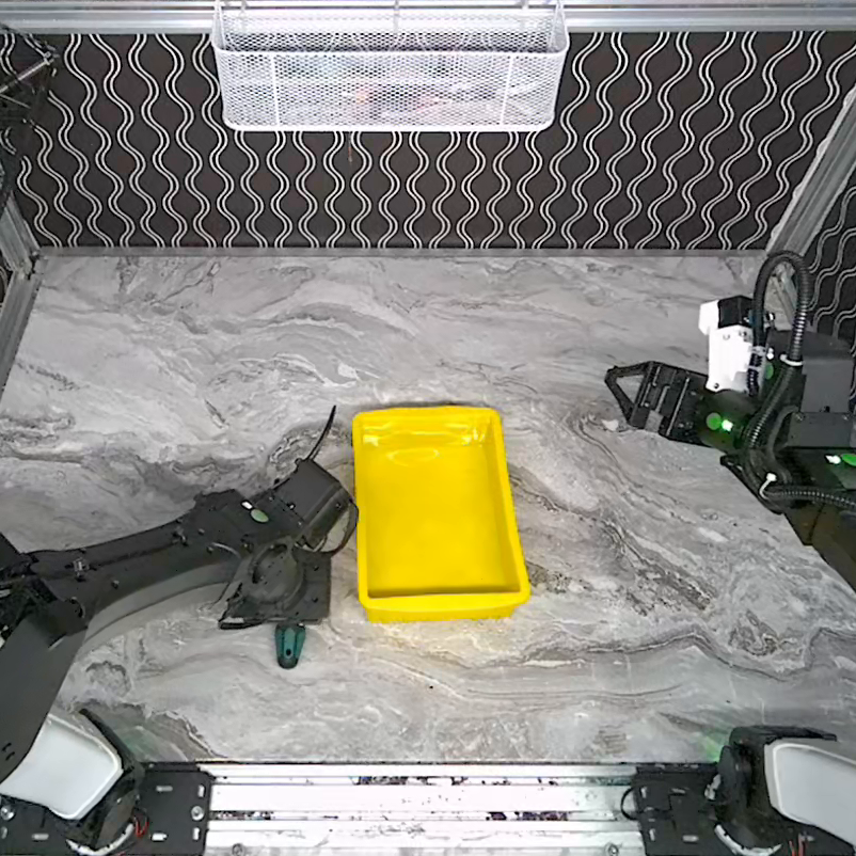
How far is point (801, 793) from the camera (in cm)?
61.6
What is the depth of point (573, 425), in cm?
103.6
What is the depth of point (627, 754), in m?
0.799
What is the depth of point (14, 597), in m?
0.487
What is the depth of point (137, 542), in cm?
55.9
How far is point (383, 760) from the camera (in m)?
0.792
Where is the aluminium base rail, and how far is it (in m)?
(257, 815), 0.767 m
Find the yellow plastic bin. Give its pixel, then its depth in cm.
(437, 519), 93.5 cm
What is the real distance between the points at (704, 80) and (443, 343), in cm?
48.9
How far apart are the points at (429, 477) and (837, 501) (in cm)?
49.4
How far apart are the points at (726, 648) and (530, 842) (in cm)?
29.4
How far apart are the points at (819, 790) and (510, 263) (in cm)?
78.6
